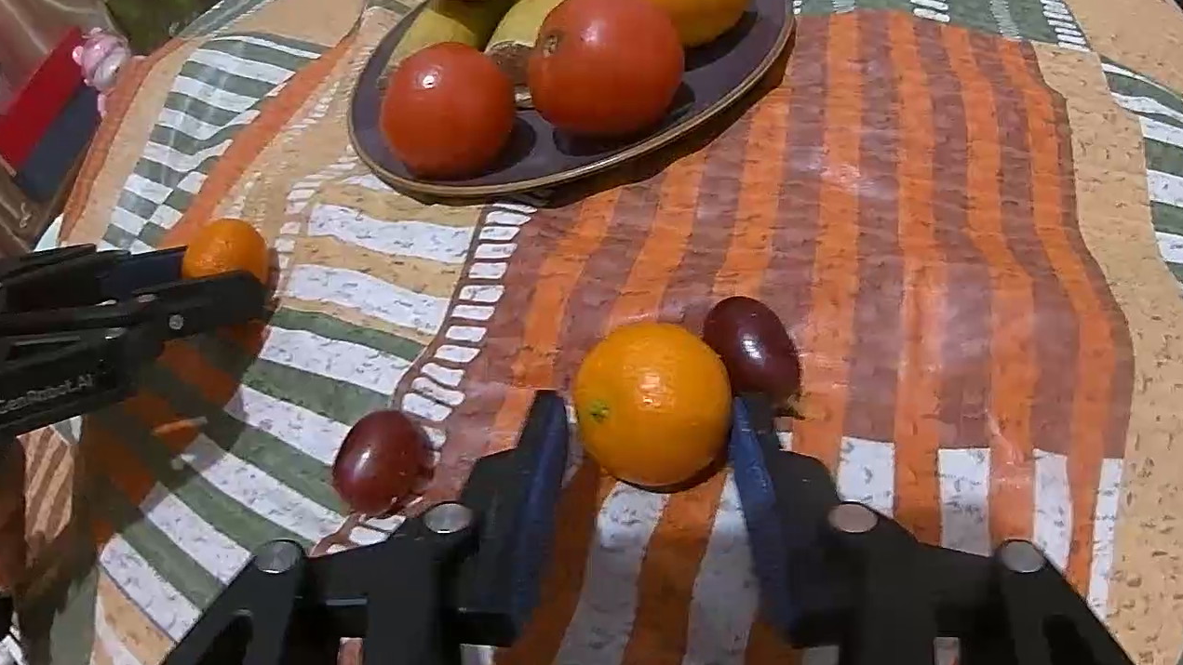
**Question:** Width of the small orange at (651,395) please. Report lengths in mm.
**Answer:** 31 mm

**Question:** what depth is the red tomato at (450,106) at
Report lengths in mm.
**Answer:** 170 mm

